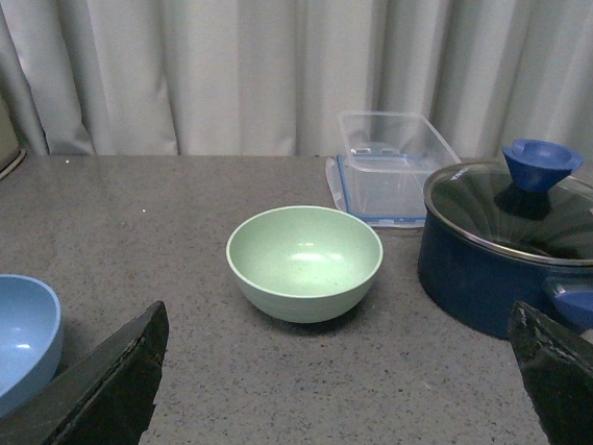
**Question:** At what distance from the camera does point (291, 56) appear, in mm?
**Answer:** 620 mm.

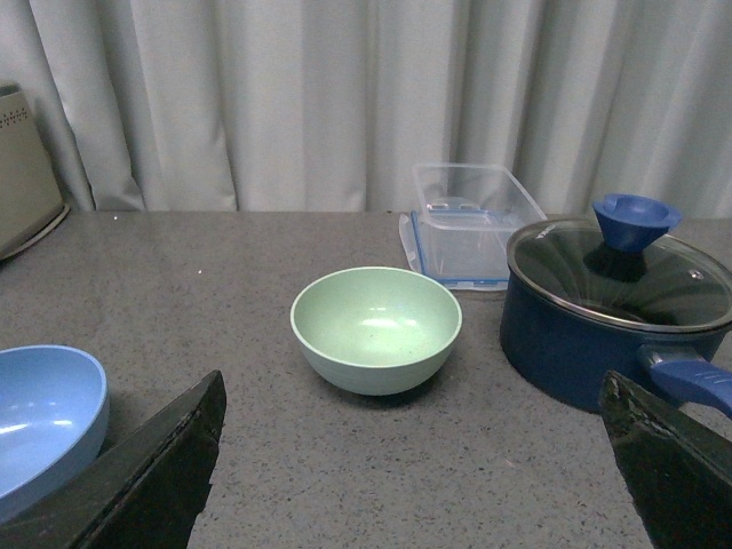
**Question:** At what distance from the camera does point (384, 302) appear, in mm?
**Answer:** 428 mm.

